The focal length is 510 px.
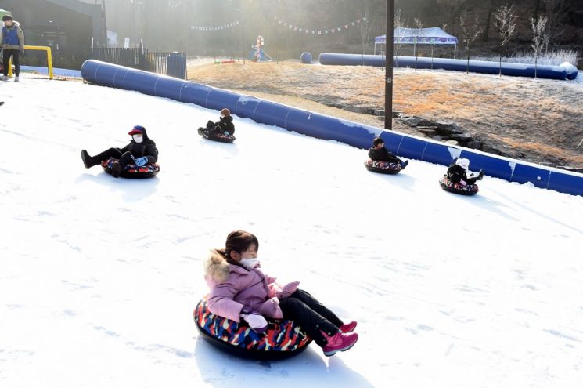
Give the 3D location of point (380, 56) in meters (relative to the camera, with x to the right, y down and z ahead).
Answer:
(6.09, -9.41, 34.81)

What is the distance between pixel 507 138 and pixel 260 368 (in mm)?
18834

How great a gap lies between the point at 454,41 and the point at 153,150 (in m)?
33.2

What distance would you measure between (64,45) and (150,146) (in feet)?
96.3

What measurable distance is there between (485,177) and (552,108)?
40.6 ft

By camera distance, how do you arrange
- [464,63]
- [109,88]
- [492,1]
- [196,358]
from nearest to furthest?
[196,358]
[109,88]
[464,63]
[492,1]

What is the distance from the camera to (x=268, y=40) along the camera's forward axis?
59938 mm

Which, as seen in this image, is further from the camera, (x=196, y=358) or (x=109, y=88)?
(x=109, y=88)

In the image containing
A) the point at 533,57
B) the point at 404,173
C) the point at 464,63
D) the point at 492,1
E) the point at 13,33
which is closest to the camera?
the point at 404,173

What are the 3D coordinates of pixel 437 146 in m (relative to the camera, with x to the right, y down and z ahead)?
(4.24, -1.37, 14.84)

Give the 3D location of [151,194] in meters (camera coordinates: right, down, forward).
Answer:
(-2.34, 0.01, 8.51)

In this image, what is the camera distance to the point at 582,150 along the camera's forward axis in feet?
67.7

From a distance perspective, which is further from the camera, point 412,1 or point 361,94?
point 412,1

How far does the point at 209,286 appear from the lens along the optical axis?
14.4 feet

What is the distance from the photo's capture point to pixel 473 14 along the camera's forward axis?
51656 millimetres

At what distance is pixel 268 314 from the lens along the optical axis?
448 centimetres

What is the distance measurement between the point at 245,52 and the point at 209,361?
58.1 m

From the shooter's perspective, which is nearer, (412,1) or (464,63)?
(464,63)

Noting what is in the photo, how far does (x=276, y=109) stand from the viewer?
16.9 m

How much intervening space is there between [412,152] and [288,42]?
46.3 meters

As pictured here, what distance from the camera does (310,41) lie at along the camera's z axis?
5800 cm

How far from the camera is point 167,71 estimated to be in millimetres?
26500

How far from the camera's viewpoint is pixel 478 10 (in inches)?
2037
